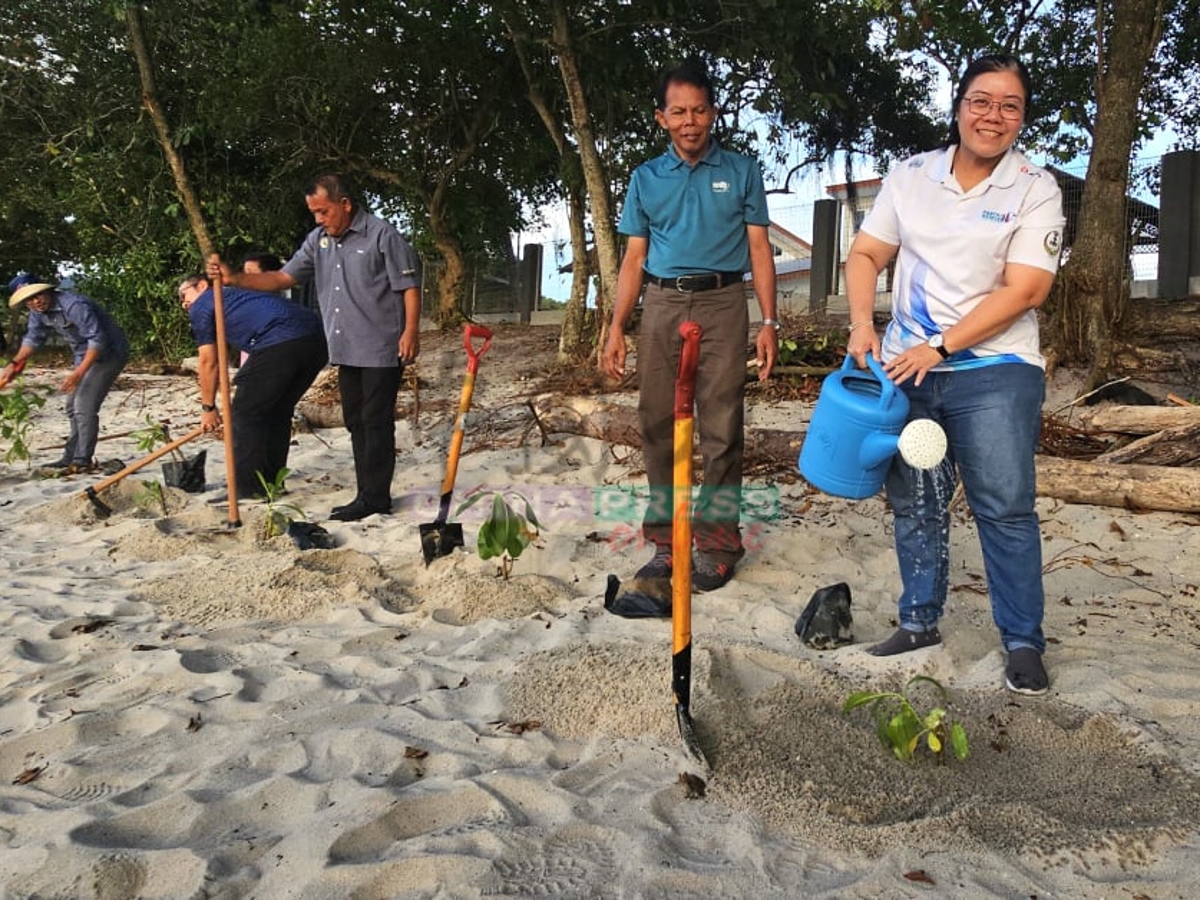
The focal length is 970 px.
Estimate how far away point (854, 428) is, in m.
2.598
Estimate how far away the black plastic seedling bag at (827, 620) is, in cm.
308.2
